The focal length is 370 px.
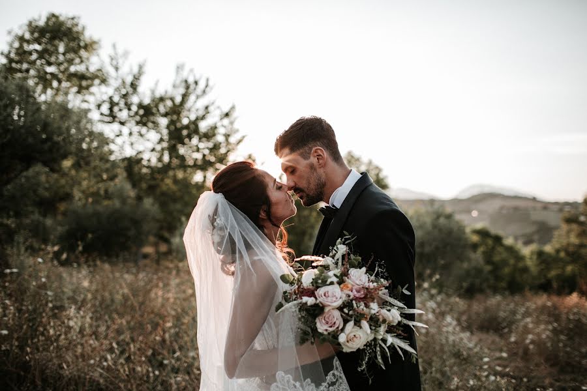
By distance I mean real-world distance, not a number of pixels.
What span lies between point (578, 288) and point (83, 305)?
730 inches

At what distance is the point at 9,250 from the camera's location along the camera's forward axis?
20.3 ft

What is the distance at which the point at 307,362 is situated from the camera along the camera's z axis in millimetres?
2232

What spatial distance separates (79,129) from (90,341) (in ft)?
27.0

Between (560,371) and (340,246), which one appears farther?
(560,371)

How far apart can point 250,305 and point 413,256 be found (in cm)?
115

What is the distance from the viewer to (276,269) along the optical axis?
2.37m

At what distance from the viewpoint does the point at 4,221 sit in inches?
355

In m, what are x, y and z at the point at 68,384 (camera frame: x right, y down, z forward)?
(-2.32, 1.95, 3.85)

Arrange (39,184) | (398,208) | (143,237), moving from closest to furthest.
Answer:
(398,208)
(39,184)
(143,237)

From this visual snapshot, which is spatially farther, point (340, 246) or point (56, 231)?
point (56, 231)

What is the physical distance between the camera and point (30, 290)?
5.18 meters

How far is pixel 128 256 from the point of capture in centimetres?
1150

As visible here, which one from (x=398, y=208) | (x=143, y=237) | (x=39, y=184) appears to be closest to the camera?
(x=398, y=208)

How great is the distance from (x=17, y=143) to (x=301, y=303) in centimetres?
949

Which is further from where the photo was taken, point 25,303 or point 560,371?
point 560,371

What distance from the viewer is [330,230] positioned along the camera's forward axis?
272 cm

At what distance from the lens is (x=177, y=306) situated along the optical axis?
5.32 metres

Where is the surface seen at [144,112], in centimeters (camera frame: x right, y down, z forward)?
(-815, -455, 2042)

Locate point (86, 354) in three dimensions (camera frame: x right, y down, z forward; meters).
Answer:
(-2.17, 1.66, 3.91)

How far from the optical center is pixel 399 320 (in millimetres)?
1977

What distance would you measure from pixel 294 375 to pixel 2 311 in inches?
165

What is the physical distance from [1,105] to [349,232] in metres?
9.26
